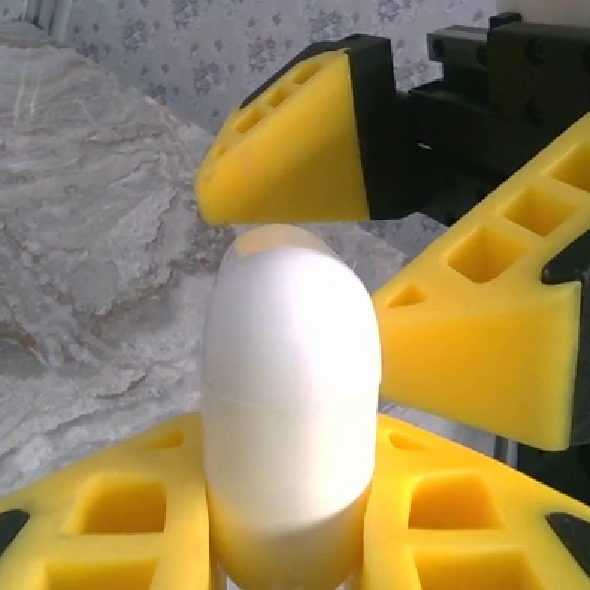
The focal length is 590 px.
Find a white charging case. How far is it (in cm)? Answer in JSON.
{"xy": [293, 396], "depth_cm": 6.1}
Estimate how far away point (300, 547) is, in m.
0.064
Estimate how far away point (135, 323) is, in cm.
44.4
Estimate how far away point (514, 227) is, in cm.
9.7
